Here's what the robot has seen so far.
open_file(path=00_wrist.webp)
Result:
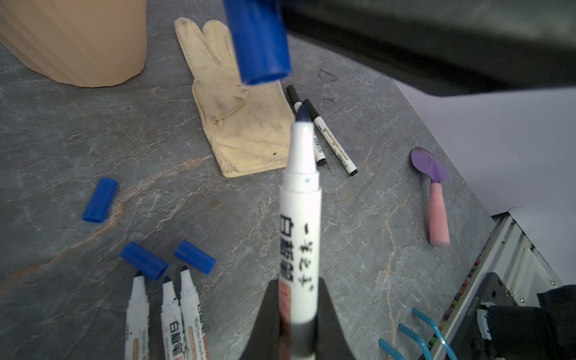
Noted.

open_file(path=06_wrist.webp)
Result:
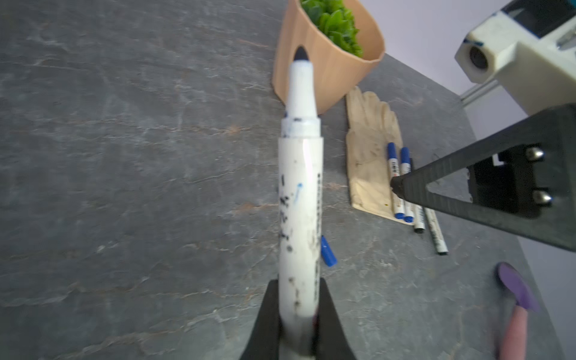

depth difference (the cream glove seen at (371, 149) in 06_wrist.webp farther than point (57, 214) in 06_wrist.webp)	188 millimetres
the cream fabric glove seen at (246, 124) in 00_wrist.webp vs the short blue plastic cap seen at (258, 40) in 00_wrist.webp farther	the cream fabric glove
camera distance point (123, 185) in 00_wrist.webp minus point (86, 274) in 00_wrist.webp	34 millimetres
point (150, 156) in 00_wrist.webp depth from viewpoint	208 millimetres
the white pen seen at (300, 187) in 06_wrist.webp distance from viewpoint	56 millimetres
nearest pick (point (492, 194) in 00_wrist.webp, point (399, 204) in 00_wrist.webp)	point (399, 204) in 00_wrist.webp
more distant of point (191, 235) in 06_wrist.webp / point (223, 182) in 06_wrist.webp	point (223, 182) in 06_wrist.webp
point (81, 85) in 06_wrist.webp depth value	214 millimetres
